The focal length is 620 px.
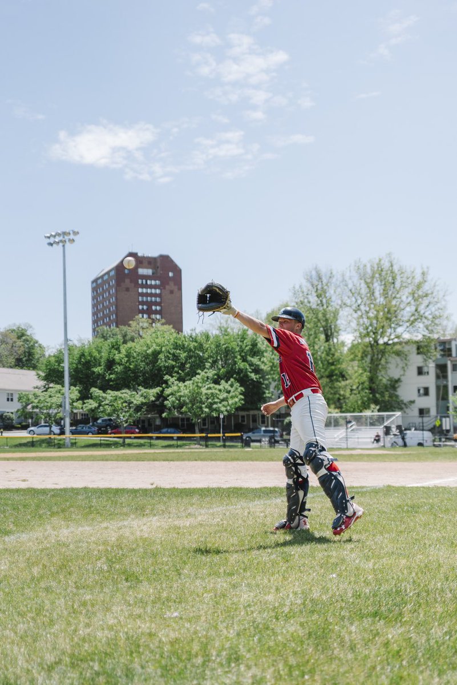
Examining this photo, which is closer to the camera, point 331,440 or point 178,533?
point 178,533

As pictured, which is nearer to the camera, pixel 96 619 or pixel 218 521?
pixel 96 619

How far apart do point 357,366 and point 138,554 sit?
172ft

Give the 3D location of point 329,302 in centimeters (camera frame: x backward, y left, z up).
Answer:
(-5872, -950, 378)

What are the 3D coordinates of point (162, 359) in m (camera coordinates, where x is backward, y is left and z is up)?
(-58.16, 6.16, -1.62)

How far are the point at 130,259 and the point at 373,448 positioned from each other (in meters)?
19.4

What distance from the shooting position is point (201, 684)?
2.58 meters

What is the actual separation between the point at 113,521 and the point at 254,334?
170 feet

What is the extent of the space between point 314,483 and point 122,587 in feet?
28.6

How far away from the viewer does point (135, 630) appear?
10.6ft

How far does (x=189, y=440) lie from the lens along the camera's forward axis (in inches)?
1987

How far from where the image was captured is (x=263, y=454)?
30109 millimetres

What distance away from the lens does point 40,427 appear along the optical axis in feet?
199

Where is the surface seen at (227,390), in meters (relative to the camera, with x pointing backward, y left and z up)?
(-50.81, 0.09, -3.92)

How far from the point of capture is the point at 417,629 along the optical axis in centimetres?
316

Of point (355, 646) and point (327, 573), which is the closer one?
point (355, 646)

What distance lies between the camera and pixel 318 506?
821cm

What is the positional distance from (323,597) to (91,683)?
5.16 ft

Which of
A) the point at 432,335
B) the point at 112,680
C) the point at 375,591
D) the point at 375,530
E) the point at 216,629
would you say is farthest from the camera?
the point at 432,335

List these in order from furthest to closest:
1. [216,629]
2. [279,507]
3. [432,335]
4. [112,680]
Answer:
[432,335] > [279,507] > [216,629] > [112,680]

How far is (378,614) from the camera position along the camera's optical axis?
339 cm

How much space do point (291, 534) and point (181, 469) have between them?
12526mm

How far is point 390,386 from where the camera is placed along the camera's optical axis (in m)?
62.2
